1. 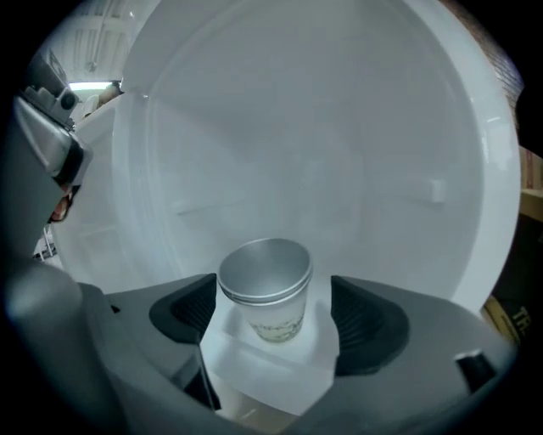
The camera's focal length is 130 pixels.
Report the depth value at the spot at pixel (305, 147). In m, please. 0.214
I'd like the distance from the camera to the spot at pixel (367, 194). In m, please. 0.217
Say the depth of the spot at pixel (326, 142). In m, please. 0.207
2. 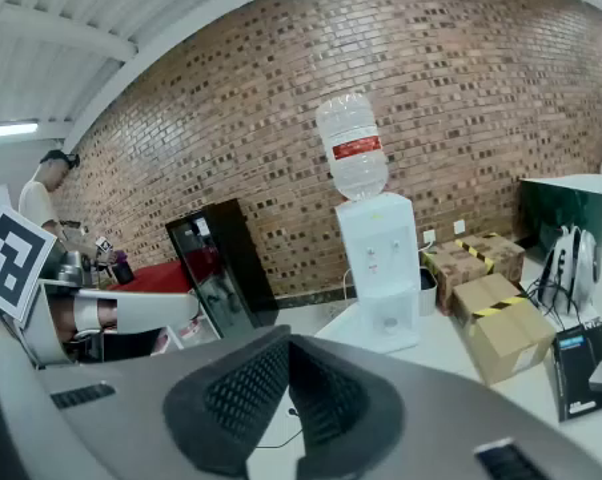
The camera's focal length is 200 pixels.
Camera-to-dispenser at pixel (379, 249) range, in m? 0.796
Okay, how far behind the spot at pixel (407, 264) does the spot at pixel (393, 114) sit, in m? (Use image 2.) 0.244
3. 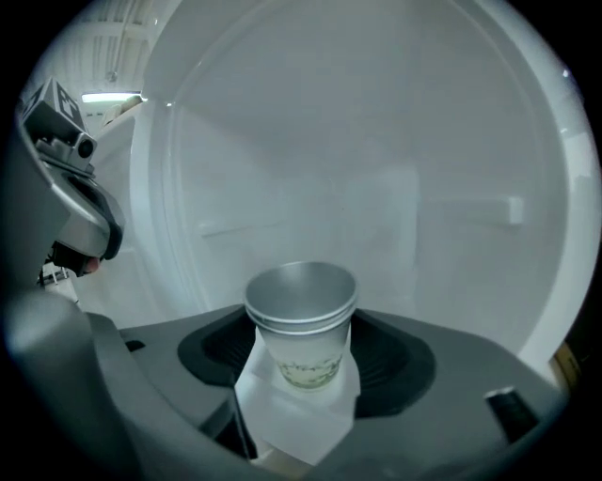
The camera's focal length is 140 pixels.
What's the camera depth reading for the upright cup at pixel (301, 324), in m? 0.058
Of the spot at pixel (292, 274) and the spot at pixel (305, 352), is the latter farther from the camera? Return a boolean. false
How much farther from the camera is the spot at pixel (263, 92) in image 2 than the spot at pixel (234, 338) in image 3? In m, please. 1.042
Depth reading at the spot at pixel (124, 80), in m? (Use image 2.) 1.083
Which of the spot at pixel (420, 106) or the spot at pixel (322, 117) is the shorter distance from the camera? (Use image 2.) spot at pixel (322, 117)
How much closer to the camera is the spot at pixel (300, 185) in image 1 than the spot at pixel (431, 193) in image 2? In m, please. 0.969
